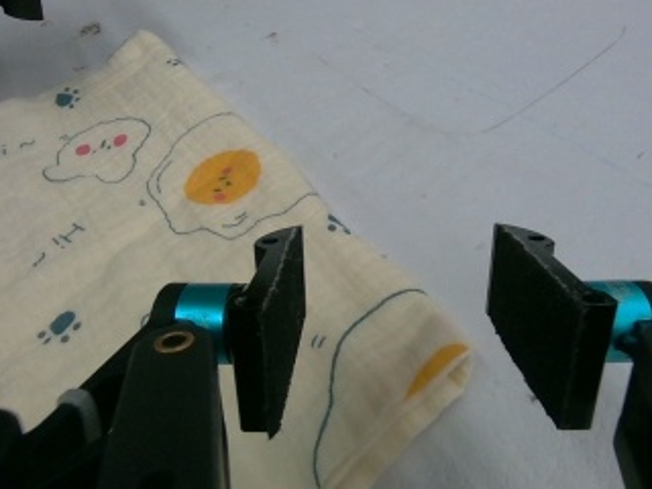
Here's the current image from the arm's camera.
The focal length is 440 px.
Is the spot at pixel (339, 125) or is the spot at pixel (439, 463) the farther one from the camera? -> the spot at pixel (339, 125)
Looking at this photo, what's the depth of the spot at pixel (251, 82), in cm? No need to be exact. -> 26 cm
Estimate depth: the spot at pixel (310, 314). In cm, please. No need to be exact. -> 17 cm
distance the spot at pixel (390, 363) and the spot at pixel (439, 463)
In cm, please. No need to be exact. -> 3 cm
